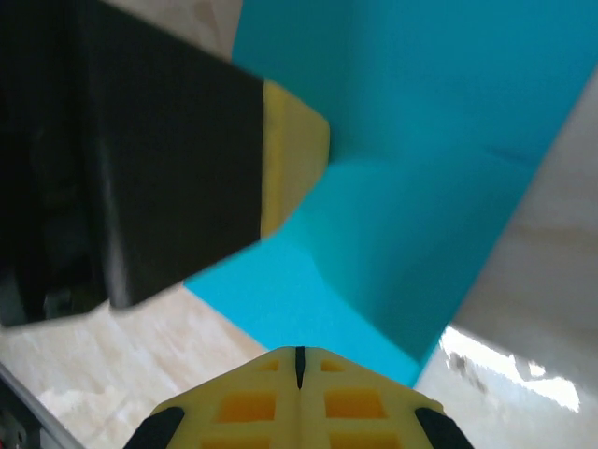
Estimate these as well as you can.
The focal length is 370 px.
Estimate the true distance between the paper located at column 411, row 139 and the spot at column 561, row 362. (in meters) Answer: The segment joining the paper located at column 411, row 139 and the spot at column 561, row 362 has a length of 0.069 meters.
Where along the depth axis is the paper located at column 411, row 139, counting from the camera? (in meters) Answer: The paper located at column 411, row 139 sits 0.100 meters from the camera.
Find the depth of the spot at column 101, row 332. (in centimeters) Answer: The spot at column 101, row 332 is at a depth of 21.1 centimeters.
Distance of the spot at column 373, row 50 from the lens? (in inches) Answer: The camera is separated from the spot at column 373, row 50 by 4.0 inches.
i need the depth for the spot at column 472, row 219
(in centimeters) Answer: The range from the camera to the spot at column 472, row 219 is 9.7 centimeters.
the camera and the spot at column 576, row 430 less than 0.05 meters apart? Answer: no
